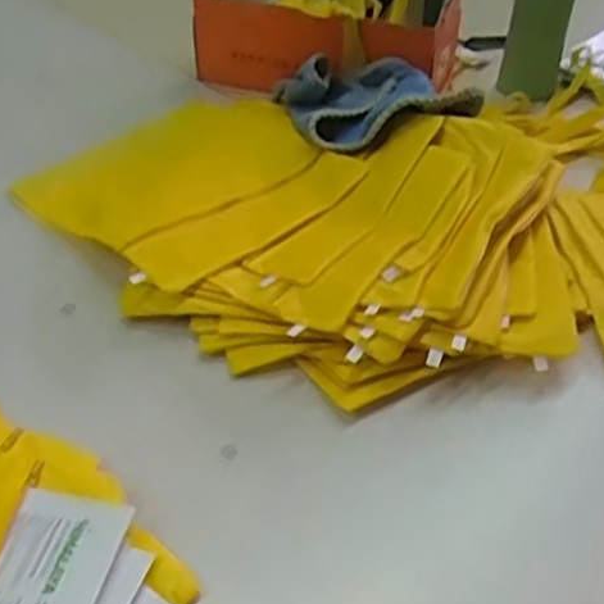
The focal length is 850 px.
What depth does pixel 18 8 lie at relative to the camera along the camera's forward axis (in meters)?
1.11

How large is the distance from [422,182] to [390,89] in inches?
6.56

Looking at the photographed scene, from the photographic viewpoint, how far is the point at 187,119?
101.2cm

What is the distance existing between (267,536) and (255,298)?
0.21m

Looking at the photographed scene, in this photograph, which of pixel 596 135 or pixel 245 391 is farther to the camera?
pixel 596 135

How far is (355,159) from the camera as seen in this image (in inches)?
34.58

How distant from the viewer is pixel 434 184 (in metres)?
0.84

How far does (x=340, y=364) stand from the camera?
0.70m

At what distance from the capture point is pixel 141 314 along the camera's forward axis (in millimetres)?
747

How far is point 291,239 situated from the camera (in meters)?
0.79

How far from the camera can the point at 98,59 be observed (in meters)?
1.09

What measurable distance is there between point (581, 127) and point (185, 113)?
483mm

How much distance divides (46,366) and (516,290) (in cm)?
41.5

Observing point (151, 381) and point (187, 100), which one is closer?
point (151, 381)

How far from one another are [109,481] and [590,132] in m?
0.74

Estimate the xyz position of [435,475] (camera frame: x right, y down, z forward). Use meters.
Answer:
(0.103, 0.133, 0.656)

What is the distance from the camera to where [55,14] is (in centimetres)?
112.0

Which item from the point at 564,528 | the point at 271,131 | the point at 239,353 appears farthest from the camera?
the point at 271,131

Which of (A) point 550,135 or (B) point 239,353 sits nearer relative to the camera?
(B) point 239,353

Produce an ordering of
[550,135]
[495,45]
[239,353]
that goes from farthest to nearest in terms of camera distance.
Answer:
[495,45], [550,135], [239,353]

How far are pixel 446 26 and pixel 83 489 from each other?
0.72 metres

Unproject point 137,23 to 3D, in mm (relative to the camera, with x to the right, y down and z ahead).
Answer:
(-307, -521, 1580)

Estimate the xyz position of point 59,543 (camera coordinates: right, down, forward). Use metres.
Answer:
(-0.160, 0.159, 0.555)
